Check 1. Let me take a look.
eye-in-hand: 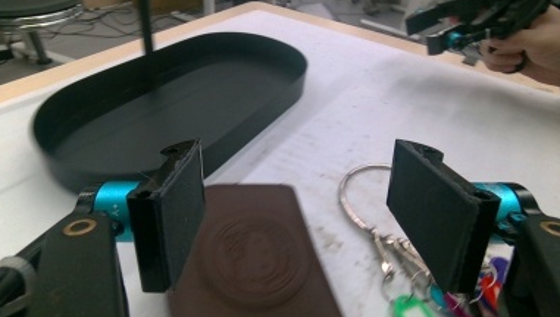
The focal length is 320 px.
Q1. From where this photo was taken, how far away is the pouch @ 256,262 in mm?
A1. 171mm

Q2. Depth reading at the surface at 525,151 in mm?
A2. 331mm

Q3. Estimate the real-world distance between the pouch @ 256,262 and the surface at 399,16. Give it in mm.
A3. 3111mm

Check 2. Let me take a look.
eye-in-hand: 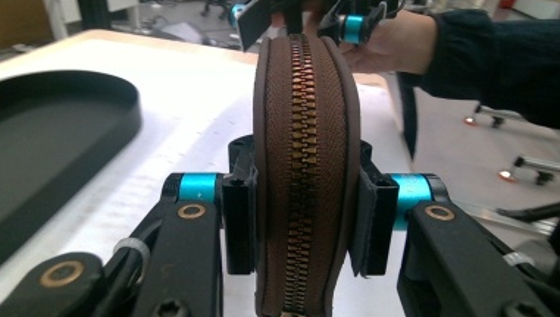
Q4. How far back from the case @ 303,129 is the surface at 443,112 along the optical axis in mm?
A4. 1907mm

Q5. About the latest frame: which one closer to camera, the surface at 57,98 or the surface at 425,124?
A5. the surface at 57,98

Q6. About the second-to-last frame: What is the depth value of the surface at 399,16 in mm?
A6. 2800mm

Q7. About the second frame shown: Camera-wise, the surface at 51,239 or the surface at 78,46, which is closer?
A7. the surface at 51,239

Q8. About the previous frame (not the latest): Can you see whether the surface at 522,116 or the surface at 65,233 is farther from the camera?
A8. the surface at 522,116

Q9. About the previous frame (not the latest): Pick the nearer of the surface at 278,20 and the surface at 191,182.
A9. the surface at 191,182

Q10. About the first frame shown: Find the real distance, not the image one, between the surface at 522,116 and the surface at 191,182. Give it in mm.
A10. 432mm

